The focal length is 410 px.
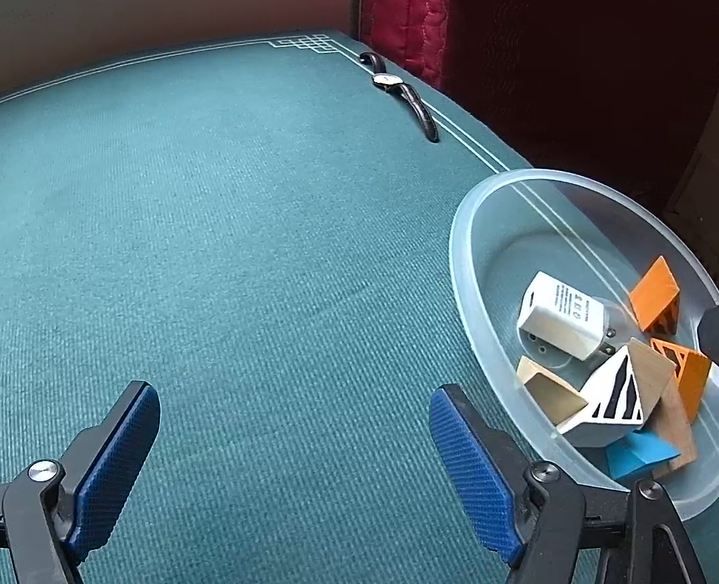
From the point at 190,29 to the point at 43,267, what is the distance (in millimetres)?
416

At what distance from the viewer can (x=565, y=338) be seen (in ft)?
0.628

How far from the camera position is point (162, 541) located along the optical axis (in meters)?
0.116

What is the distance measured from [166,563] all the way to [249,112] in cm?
31.4

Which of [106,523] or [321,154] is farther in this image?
[321,154]

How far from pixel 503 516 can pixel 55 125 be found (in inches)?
15.70

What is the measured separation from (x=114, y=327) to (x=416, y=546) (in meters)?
0.162

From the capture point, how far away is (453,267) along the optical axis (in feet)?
0.591

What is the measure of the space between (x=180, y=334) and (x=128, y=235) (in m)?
0.077

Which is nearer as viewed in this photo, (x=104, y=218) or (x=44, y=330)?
(x=44, y=330)

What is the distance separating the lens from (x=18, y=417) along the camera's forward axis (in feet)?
0.416

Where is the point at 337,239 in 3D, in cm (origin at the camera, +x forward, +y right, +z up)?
(22.7, -1.2, 2.9)

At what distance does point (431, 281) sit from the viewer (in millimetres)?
219

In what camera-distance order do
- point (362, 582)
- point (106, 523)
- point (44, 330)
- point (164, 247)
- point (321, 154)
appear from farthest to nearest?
point (321, 154) → point (164, 247) → point (44, 330) → point (362, 582) → point (106, 523)

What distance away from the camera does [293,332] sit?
18.4 cm

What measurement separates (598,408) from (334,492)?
113mm

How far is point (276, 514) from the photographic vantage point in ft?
0.438

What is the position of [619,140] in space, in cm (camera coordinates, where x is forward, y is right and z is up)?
(66.8, 53.8, 28.8)

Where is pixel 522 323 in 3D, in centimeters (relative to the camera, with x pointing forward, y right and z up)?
(20.0, 8.4, -1.6)

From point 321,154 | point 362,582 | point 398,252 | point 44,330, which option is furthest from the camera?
point 321,154

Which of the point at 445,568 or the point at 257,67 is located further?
the point at 257,67

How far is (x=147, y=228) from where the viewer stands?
0.682 feet

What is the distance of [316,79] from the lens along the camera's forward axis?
0.365 metres
